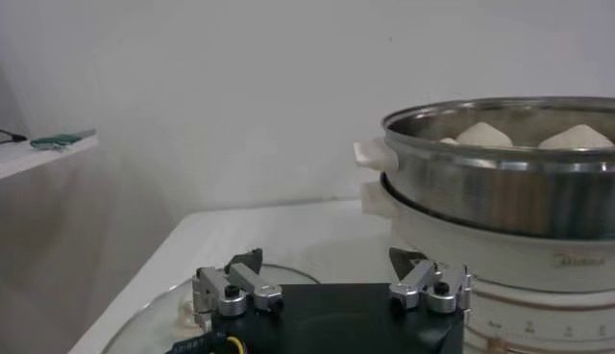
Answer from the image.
Operator: Any steamer in view? True or false?
Robot: True
